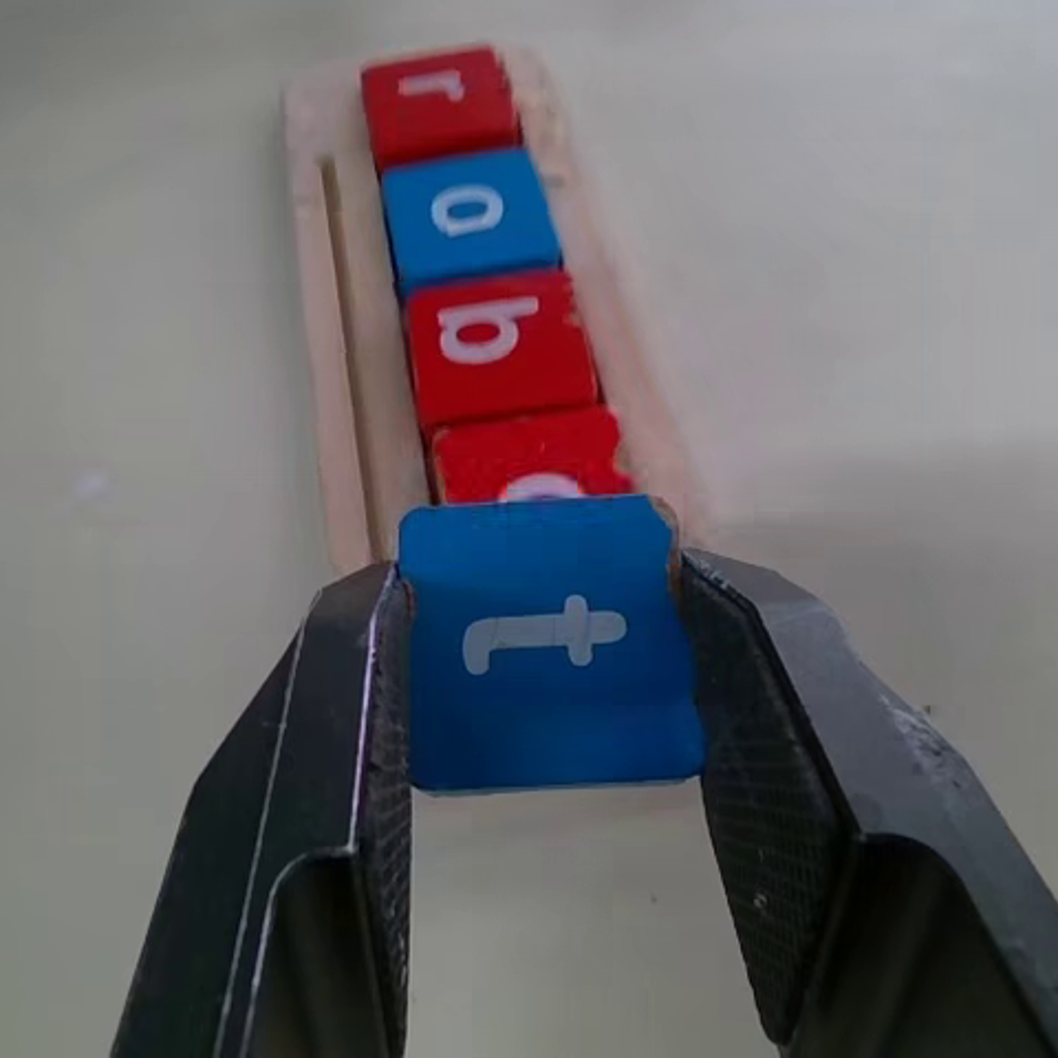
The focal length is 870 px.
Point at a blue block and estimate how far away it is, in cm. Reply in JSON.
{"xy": [468, 214], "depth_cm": 16.2}
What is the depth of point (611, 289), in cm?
15.9
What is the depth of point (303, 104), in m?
0.187
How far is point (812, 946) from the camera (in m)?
0.062
